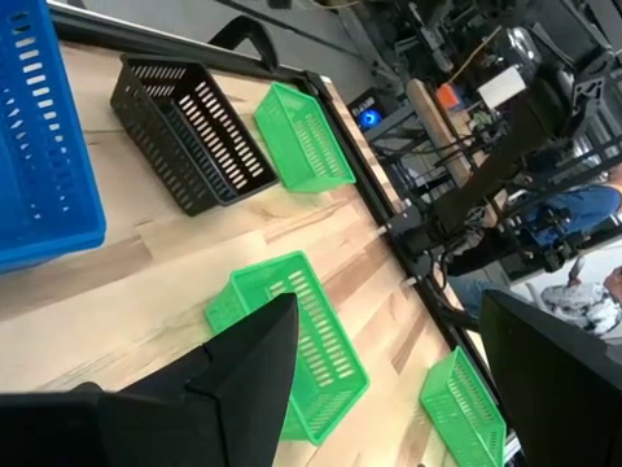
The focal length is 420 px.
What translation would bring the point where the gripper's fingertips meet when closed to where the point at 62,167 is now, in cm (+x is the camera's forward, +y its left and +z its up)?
(16.8, 17.5, 6.1)

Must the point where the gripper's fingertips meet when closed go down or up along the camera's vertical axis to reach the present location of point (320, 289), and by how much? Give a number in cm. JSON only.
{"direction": "down", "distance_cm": 3.7}

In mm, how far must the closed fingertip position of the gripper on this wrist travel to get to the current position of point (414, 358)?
567

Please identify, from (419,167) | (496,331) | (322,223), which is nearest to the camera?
(496,331)

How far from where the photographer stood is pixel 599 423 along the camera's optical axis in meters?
0.06

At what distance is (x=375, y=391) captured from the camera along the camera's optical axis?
1.690 ft

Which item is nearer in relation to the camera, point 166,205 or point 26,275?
point 26,275

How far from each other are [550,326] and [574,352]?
0.01 meters

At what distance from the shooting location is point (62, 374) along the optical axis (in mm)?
273

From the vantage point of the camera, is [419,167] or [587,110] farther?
[419,167]

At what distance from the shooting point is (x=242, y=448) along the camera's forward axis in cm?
6.9

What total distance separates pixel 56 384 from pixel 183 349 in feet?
0.30

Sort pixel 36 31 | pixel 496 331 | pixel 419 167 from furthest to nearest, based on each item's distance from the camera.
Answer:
pixel 419 167, pixel 36 31, pixel 496 331

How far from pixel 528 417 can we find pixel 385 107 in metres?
2.74

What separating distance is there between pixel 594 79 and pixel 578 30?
9.0cm

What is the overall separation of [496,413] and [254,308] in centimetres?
46.8

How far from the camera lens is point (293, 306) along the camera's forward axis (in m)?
0.10

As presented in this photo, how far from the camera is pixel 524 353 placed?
0.260ft

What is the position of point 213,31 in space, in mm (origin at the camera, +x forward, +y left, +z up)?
(2354, 530, 1103)

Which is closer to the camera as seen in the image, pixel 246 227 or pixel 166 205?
pixel 166 205

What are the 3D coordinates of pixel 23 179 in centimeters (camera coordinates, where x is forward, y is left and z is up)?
(29.7, 19.0, 3.6)

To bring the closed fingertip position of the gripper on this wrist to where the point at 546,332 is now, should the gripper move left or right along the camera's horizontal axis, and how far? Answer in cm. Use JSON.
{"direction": "right", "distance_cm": 2.3}

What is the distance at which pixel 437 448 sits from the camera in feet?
1.85

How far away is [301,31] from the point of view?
342.6 cm

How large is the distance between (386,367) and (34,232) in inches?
16.98

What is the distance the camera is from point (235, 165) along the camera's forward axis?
0.48 metres

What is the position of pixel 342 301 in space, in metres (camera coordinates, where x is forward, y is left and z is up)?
(0.554, -0.043, -0.090)
